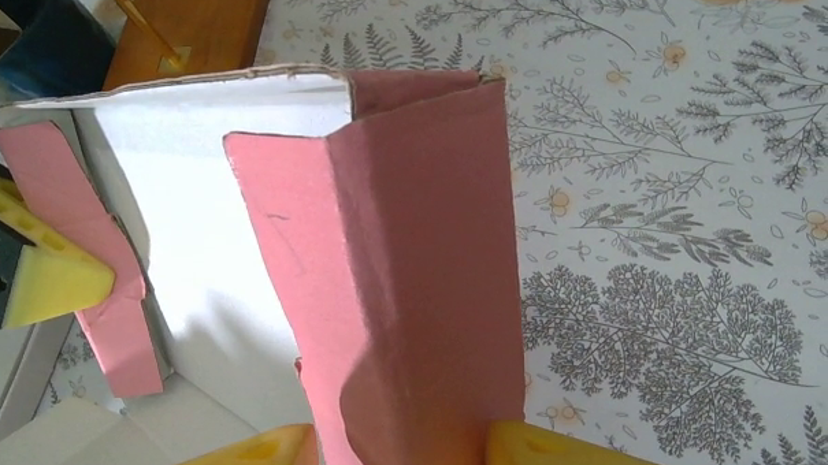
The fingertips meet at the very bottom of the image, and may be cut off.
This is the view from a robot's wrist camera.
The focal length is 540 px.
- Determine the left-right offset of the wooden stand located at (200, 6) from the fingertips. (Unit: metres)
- Should be 0.158 metres left.
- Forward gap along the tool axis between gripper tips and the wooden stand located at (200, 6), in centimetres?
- About 41.2 centimetres along the axis.
